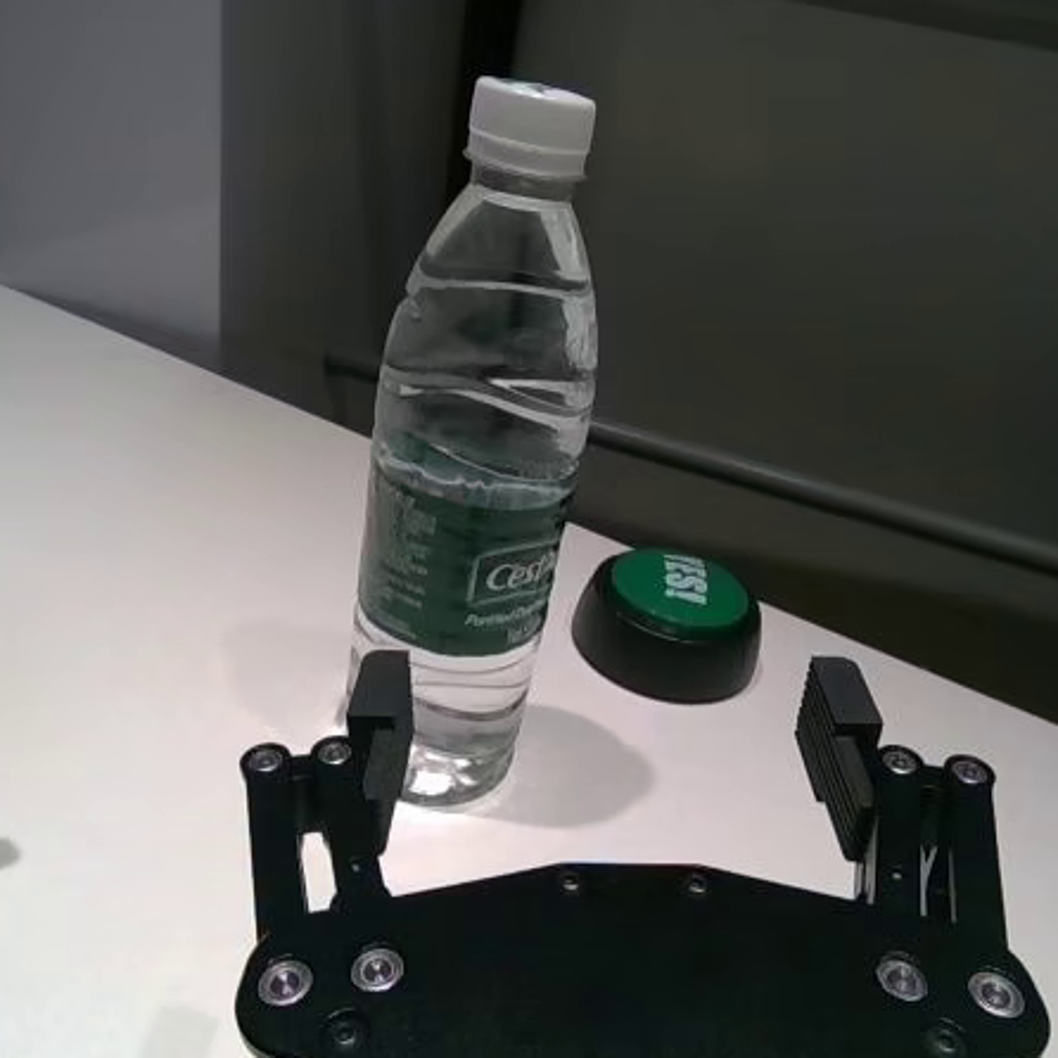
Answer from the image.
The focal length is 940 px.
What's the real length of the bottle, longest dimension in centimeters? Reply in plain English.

Somewhere around 21.8 centimeters.

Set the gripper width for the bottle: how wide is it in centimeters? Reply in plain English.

Best guess: 5.7 centimeters.

